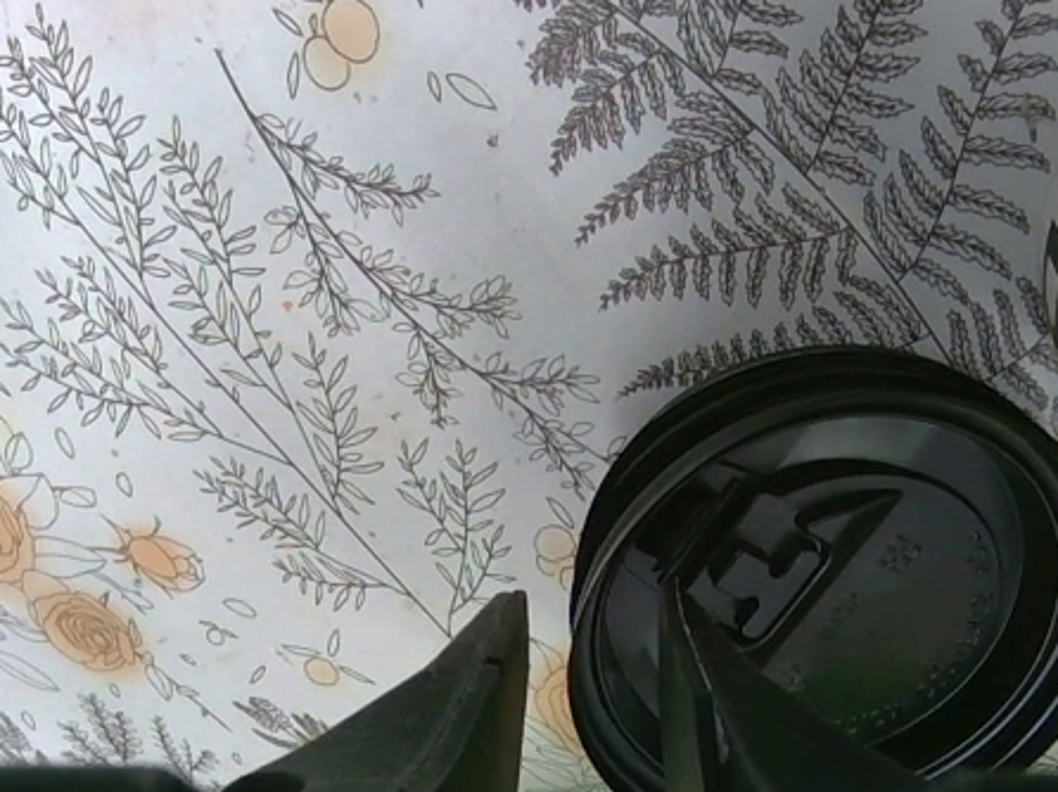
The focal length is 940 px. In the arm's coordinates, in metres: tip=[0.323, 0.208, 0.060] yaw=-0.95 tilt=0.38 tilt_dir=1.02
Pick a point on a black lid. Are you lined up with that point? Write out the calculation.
Black lid: at (893, 541)
Going straight down, the gripper lands at: (594, 602)
Gap right in the picture ≈ 0.047 m
Gap up in the picture ≈ 0.007 m
Picture right, in the arm's axes = (cos(yaw), sin(yaw)) = (cos(-0.95), sin(-0.95)) = (0.582, -0.813)
Picture up, in the arm's axes = (-sin(yaw), cos(yaw)) = (0.813, 0.582)
Move = gap right × picture right + gap up × picture up = 0.047 × (0.582, -0.813) + 0.007 × (0.813, 0.582) = (0.033, -0.034) m
Target = tip + move = (0.323, 0.208) + (0.033, -0.034) = (0.356, 0.174) m
Length of the move = √(0.033² + (-0.034)²) = 0.047 m
Lined up (within 0.02 m)? 0.047 ≥ 0.02, so no
